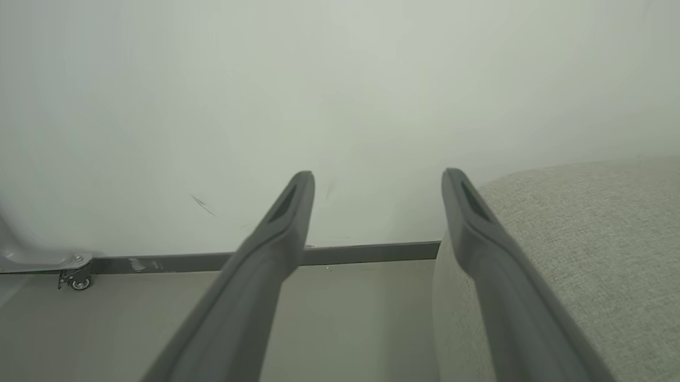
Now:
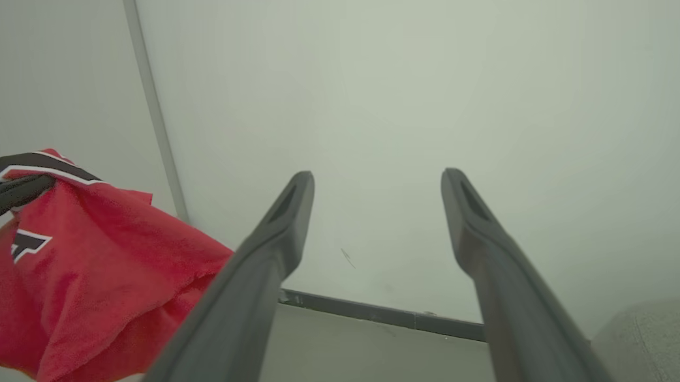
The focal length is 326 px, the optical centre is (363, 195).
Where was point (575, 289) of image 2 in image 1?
[440, 194]
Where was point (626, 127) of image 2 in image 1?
[468, 6]
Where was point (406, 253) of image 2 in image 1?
[268, 186]
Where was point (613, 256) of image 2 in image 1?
[470, 153]
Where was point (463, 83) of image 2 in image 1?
out of view
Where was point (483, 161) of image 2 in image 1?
[330, 63]
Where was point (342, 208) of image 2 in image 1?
[178, 145]
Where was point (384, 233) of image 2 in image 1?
[237, 167]
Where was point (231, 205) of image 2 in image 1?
[32, 163]
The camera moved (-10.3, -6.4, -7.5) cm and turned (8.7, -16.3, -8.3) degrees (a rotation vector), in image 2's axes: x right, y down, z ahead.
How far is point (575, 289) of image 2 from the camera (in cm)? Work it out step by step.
Same point in image 1: (440, 194)
Lens distortion: small
Without the rotation = (440, 194) rotated by (-8.7, 16.3, 8.3) degrees = (545, 267)
Disparity in x = 545 - 575 = -30 px
Pixels from centre = 545 - 363 = 182 px
Depth = (focal length * move right - pixels from centre * move ahead) / disparity = (326 * (-10.3) - 182 * (-7.5)) / (-30) = (-3357.8 - (-1365)) / (-30) = -1992.8 / (-30) = 66.4 cm
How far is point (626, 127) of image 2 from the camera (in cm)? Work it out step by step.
Same point in image 1: (468, 6)
Lens distortion: small
Without the rotation = (468, 6) rotated by (-8.7, 16.3, 8.3) degrees = (597, 69)
Disparity in y = 69 - 127 = -58 px
Pixels from centre = 69 - 195 = -126 px
Depth = (focal length * move down - pixels from centre * move ahead) / disparity = (326 * (-6.4) - (-126) * (-7.5)) / (-58) = (-2086.4 - 945) / (-58) = -3031.4 / (-58) = 52.3 cm
